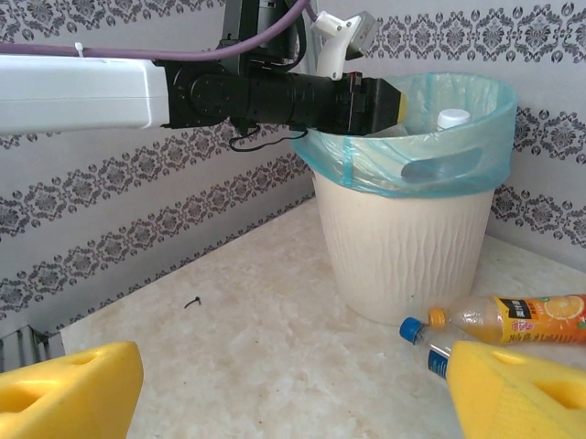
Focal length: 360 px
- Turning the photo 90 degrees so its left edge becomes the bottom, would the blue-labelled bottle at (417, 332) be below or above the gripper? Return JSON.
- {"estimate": "above"}
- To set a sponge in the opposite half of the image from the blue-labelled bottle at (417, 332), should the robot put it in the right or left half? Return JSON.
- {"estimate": "left"}
